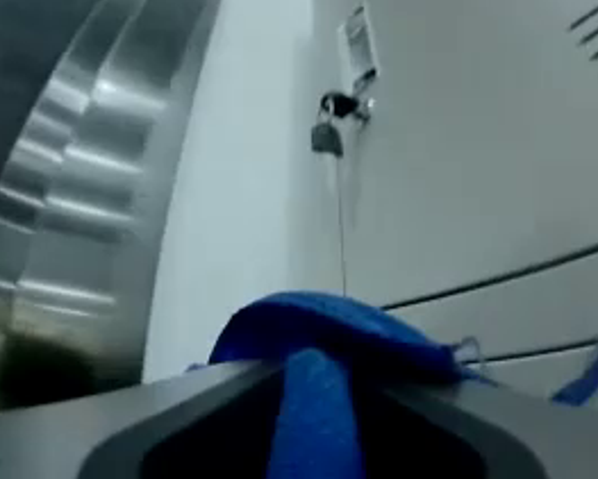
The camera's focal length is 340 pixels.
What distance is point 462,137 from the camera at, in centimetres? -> 16.7 cm
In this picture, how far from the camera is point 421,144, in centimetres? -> 19.2 cm
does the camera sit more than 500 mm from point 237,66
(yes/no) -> no
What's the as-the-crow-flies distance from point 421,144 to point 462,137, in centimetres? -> 2.9 cm
